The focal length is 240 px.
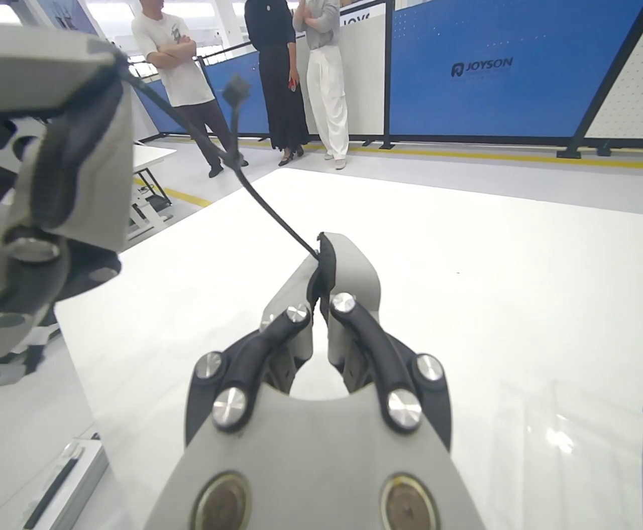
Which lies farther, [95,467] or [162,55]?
[162,55]

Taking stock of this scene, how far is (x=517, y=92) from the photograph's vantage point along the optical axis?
166.8cm

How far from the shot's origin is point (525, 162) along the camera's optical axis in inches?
67.44

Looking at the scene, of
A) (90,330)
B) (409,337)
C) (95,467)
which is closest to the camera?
(409,337)

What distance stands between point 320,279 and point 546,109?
2434 millimetres

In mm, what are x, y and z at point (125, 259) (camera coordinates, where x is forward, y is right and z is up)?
(440, -398, -11)

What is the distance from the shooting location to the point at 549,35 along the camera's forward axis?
142.5 cm

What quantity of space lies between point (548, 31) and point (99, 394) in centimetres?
254.7

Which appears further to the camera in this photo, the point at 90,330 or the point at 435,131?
the point at 435,131

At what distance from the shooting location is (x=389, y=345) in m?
0.072

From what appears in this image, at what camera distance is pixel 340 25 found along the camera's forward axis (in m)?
2.018

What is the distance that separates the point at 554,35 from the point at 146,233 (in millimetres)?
2927

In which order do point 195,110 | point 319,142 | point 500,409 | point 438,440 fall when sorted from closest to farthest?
1. point 438,440
2. point 500,409
3. point 195,110
4. point 319,142

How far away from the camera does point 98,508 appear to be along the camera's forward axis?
0.664m

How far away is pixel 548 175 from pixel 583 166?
0.252 m

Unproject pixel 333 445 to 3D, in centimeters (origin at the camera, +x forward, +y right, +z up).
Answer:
(5.0, 0.1, -4.3)

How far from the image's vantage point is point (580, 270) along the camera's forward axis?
0.879 feet

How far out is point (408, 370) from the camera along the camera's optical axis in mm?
69

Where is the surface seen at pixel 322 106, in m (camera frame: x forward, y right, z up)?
(1.861, -0.034, 1.209)

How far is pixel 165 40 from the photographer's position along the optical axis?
1.520 metres

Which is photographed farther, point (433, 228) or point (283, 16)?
point (283, 16)

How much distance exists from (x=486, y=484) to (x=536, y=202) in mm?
395

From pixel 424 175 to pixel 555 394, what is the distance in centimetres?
189.9
